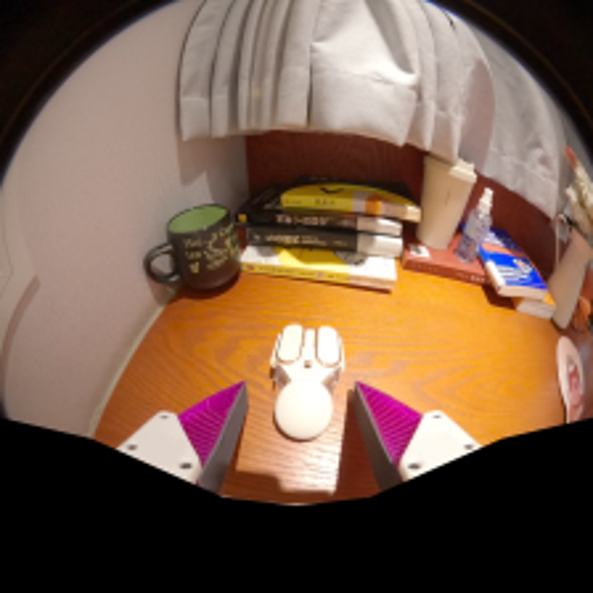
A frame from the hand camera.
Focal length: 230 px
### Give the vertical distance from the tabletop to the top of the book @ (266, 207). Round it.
Measured up from the tabletop, the highest point of the book @ (266, 207) is at 0.08 meters.

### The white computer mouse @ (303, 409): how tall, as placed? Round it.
As it sits, the white computer mouse @ (303, 409) is 0.03 meters tall.

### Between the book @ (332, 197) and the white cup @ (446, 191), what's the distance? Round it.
The book @ (332, 197) and the white cup @ (446, 191) are 0.18 meters apart.

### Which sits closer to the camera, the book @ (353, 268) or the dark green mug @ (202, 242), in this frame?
Checking the book @ (353, 268) against the dark green mug @ (202, 242), the one with less depth is the dark green mug.

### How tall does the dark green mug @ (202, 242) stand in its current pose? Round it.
In this pose, the height of the dark green mug @ (202, 242) is 0.10 meters.

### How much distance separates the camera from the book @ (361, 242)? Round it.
The depth of the book @ (361, 242) is 0.30 meters.

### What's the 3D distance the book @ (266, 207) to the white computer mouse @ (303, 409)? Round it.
distance from the book @ (266, 207) to the white computer mouse @ (303, 409) is roughly 0.28 meters

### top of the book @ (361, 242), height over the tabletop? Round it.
Measured up from the tabletop, the highest point of the book @ (361, 242) is at 0.06 meters.

